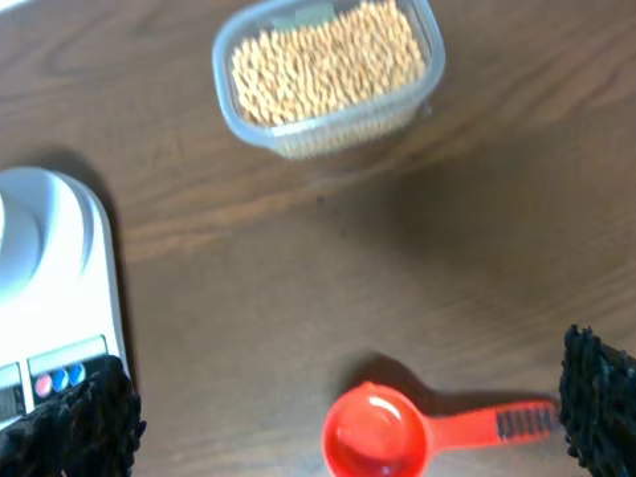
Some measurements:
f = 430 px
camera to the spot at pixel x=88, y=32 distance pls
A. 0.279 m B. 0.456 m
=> B
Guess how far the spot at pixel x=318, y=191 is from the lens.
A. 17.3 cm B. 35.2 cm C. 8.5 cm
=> B
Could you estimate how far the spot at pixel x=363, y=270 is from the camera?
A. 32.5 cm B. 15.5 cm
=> A
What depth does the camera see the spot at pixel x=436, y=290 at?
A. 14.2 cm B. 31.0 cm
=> B
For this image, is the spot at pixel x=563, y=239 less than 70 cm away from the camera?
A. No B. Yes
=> B
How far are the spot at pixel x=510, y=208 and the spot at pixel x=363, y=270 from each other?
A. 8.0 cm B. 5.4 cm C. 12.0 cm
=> C
